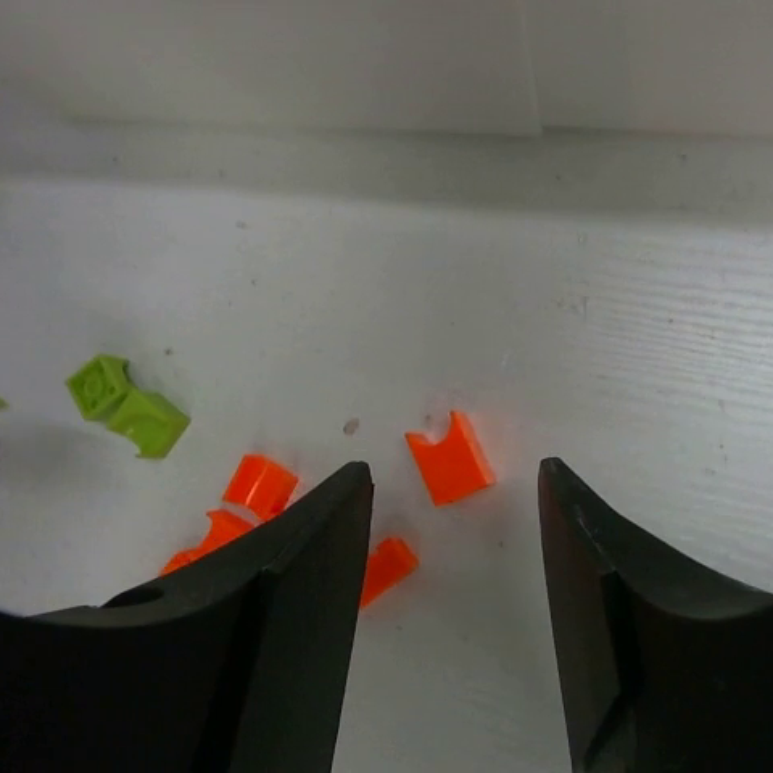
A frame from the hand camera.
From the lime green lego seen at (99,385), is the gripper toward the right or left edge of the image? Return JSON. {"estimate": "right"}
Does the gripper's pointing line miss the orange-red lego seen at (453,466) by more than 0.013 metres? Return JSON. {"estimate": true}
